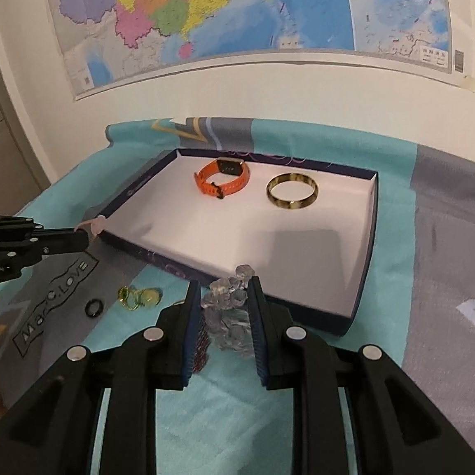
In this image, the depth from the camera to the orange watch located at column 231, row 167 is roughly 33 cm.
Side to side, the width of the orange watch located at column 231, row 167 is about 7 cm.
